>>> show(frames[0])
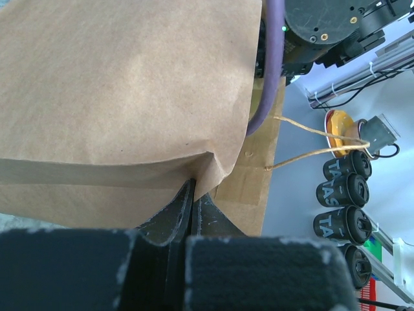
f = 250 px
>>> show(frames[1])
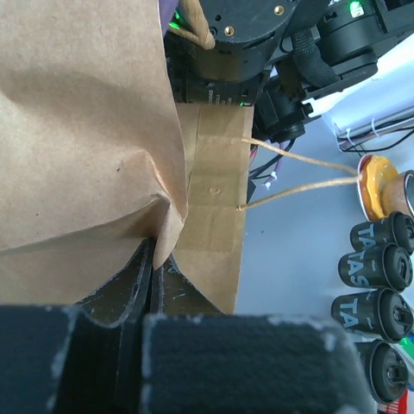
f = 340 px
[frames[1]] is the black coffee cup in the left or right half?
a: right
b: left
a
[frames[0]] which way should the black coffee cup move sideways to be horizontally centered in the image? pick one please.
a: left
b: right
a
